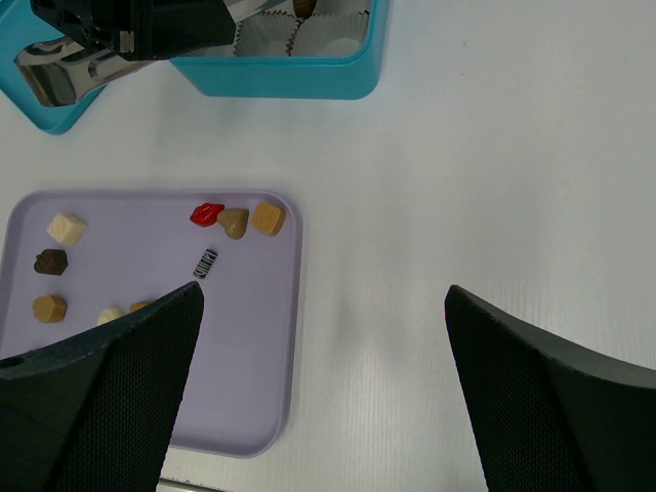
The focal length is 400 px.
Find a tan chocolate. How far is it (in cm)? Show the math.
Position in the image: (233, 219)
Endpoints: (233, 209), (233, 238)
Span in pixels = 238 − 209 = 29 px
Real span ≈ 2.5 cm
Distance = focal length × real span / span in pixels = 400 × 2.5 / 29 = 34.5 cm
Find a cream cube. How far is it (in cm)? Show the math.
Position in the image: (67, 228)
Endpoints: (53, 219), (79, 237)
Span in pixels = √((79 − 53)² + (237 − 219)²) = 32 px
Real span ≈ 2.9 cm
Distance = focal length × real span / span in pixels = 400 × 2.9 / 32 = 36.2 cm
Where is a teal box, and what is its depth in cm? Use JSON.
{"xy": [297, 77], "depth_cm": 33.2}
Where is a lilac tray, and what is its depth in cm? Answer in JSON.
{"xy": [139, 250], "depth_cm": 37.7}
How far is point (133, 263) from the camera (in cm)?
37.6
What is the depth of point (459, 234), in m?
0.320
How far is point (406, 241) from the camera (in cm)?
32.8
